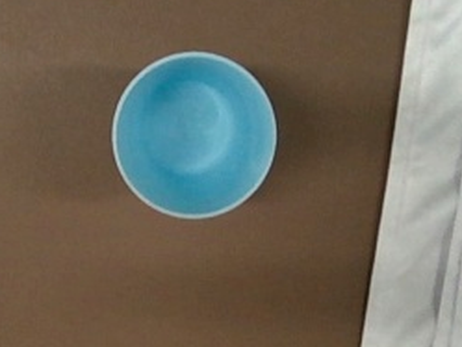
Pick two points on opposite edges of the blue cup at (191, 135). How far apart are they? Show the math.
Actual span: about 8.0 cm
Edge pixels: (112, 135), (277, 135)
Apparent span = 277 - 112 = 165 px
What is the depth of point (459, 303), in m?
0.434
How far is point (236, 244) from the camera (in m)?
0.431
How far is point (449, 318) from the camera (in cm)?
43.7
